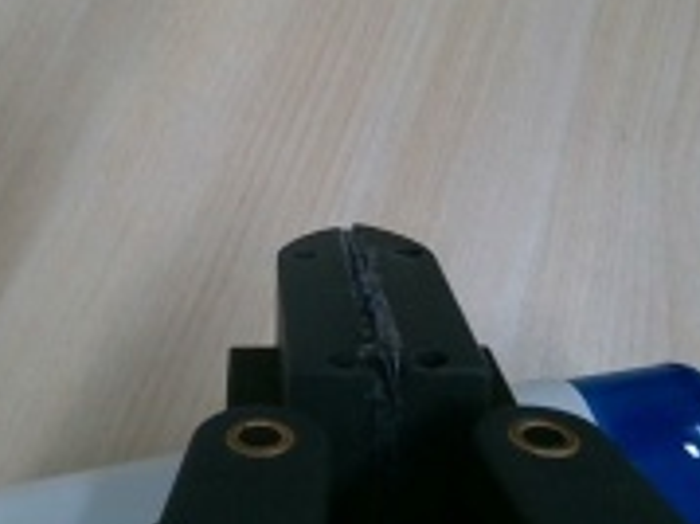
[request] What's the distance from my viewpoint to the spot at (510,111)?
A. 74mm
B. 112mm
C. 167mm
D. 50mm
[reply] C. 167mm
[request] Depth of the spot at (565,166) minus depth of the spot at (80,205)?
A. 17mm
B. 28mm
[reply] B. 28mm
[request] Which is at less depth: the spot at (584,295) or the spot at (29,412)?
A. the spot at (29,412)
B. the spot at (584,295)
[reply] A. the spot at (29,412)
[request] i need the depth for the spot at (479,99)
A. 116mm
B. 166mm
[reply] B. 166mm
